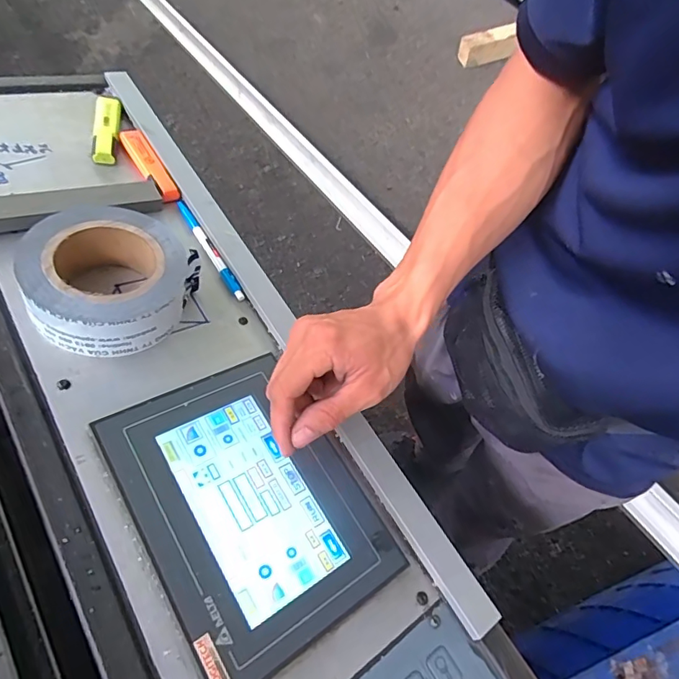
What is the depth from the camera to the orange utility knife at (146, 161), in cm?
53.9
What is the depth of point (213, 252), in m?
0.496
